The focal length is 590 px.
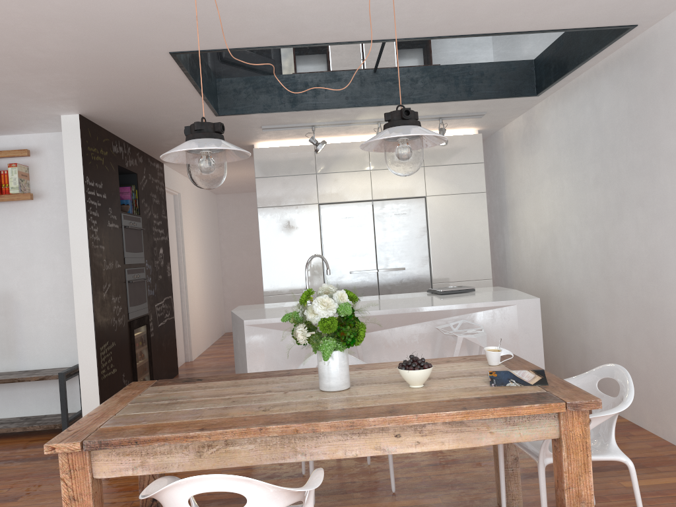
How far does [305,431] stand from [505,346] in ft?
8.51

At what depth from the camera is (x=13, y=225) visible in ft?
16.5

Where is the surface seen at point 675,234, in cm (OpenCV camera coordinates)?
(195, -11, 338)

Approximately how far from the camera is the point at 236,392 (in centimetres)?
252

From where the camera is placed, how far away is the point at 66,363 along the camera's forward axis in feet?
16.5

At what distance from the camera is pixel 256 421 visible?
2046mm

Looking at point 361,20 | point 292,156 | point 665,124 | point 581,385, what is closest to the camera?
point 581,385

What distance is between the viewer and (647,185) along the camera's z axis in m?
3.63

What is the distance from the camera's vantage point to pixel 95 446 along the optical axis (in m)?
1.96

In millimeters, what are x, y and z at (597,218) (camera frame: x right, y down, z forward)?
(1905, -254, 4293)

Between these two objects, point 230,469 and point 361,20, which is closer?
point 361,20

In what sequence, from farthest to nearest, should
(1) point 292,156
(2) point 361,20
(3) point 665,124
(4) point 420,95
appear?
(1) point 292,156
(4) point 420,95
(3) point 665,124
(2) point 361,20

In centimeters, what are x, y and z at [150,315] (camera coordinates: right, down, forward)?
(-192, 64, 597)

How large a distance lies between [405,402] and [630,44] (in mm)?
2911

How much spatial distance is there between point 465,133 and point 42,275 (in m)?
4.36

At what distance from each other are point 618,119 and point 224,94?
298cm

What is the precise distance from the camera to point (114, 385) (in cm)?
483

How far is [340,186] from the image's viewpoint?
20.0 feet

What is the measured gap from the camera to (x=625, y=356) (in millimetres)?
4038

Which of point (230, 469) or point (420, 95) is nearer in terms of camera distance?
point (230, 469)

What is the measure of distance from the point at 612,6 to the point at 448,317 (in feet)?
7.21

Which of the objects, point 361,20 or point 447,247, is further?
point 447,247

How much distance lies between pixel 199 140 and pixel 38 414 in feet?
12.5
